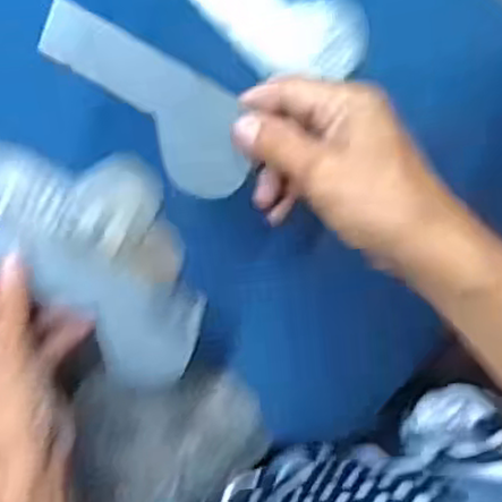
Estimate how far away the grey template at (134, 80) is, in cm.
42.6
